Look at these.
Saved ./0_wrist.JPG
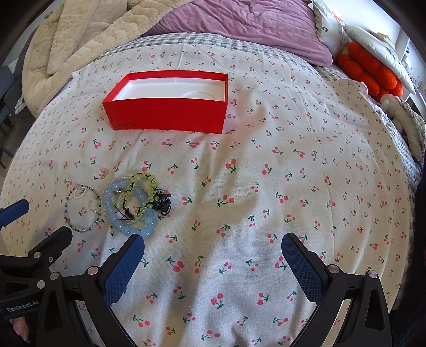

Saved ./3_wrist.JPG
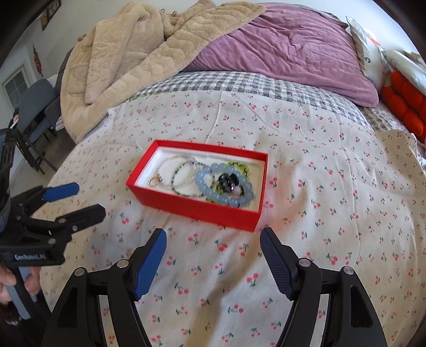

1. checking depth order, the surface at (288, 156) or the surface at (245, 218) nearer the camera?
the surface at (245, 218)
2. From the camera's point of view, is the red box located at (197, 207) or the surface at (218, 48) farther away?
the surface at (218, 48)
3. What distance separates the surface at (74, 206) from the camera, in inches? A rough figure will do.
10 inches
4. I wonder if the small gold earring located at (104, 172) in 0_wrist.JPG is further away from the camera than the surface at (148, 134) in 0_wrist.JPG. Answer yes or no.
no
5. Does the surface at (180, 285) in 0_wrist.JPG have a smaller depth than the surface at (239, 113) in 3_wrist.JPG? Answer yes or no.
yes
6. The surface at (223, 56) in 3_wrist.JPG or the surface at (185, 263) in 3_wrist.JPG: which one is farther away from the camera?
the surface at (223, 56) in 3_wrist.JPG
